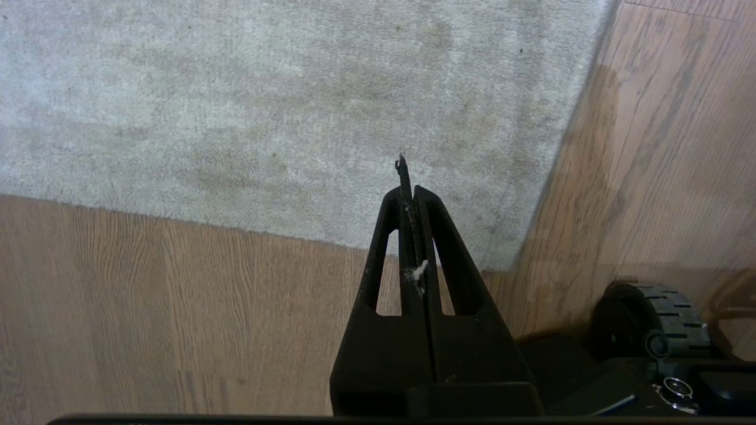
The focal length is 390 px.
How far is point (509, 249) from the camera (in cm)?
50.6
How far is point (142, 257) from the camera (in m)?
0.554
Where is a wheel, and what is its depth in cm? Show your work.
Position in the image: (639, 307)
Endpoints: (591, 320), (700, 319)
Span in pixels = √((700 - 591)² + (320 - 319)²) = 109 px
Physical span ≈ 13.7 cm
Depth = focal length × physical span / span in pixels = 390 × 13.7 / 109 = 49.0 cm
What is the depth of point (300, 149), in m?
0.469
